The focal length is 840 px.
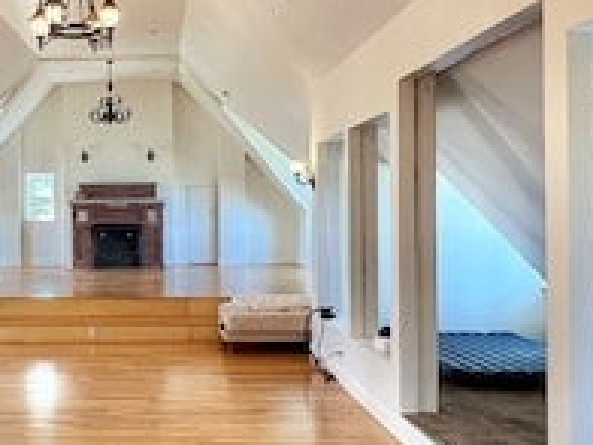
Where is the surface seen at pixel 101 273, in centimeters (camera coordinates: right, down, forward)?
(-319, 83, 1322)

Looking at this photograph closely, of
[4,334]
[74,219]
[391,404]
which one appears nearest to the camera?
[391,404]

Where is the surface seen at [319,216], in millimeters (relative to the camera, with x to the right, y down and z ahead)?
(135, -54, 7711)

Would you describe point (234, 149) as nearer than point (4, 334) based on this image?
No

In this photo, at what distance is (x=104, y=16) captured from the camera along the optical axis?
5.57m

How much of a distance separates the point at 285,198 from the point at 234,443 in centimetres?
1111

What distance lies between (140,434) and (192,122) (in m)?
11.1

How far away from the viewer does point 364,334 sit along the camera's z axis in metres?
6.35

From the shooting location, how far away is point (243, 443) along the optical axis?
4.90 m

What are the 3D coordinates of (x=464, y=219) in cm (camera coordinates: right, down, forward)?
(144, -3, 823)

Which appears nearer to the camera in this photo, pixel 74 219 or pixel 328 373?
pixel 328 373

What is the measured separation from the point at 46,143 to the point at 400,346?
1145cm

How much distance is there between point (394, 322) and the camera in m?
5.13

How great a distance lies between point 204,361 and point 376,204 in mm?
2288

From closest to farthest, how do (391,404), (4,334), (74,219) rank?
(391,404) → (4,334) → (74,219)

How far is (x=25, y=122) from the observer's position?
587 inches

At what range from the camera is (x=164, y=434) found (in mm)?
5041

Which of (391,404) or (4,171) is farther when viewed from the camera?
(4,171)

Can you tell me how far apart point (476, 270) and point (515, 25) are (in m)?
4.92

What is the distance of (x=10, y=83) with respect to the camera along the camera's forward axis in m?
10.1

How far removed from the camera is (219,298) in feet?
31.1

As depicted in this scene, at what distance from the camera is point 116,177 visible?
49.6ft

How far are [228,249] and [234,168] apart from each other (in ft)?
4.98
